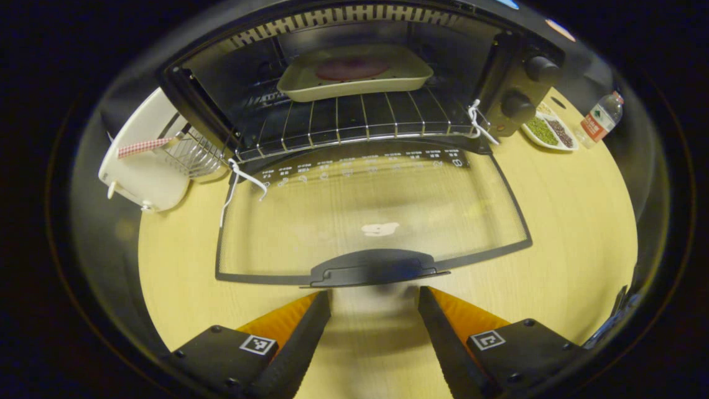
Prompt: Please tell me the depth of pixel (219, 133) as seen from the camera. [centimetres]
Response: 15.7 centimetres.

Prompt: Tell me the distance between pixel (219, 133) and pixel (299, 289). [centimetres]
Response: 19.1 centimetres.

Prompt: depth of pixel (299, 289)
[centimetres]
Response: 16.5 centimetres.

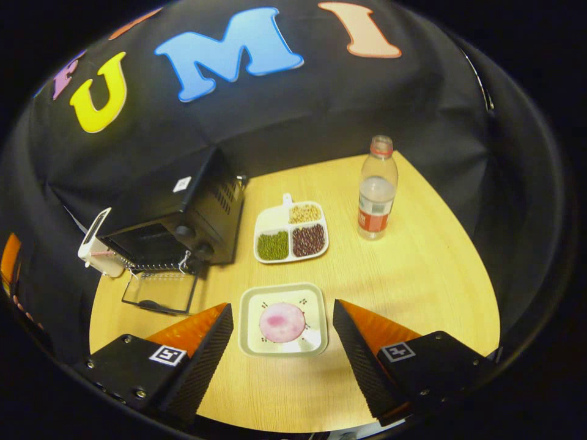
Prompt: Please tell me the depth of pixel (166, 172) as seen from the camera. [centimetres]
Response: 40.6 centimetres.

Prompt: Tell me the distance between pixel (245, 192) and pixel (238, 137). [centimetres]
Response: 19.1 centimetres.

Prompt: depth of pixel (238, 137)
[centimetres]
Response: 49.3 centimetres.

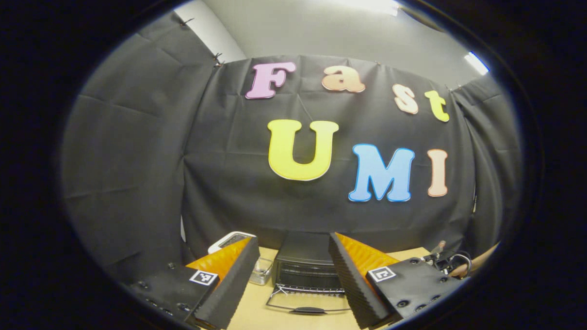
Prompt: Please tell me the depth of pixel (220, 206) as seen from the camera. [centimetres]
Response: 78.7 centimetres.

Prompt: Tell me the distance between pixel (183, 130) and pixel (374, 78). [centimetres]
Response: 126.3 centimetres.

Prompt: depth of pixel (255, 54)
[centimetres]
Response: 210.2 centimetres.

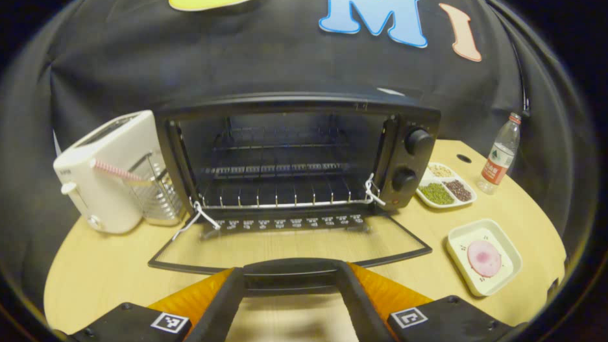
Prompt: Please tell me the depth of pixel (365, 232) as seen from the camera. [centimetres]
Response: 28.8 centimetres.

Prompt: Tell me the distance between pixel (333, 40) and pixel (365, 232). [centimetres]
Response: 50.7 centimetres.

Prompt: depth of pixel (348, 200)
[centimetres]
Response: 30.9 centimetres.

